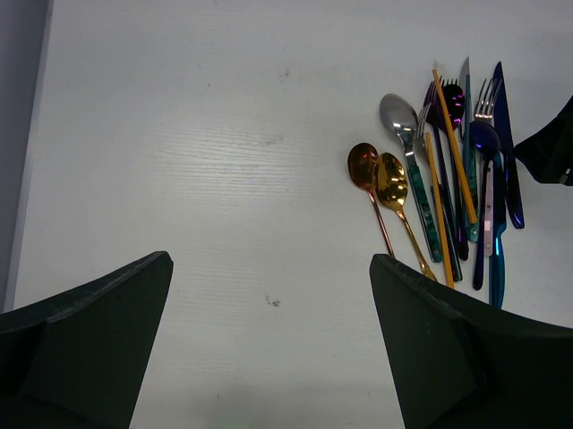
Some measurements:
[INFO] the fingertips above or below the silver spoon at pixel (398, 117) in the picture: below
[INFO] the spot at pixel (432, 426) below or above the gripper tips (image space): below
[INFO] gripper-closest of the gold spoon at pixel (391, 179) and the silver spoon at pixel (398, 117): the gold spoon
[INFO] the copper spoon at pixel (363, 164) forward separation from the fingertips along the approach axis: 21.1 cm
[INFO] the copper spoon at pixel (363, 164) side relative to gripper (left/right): right
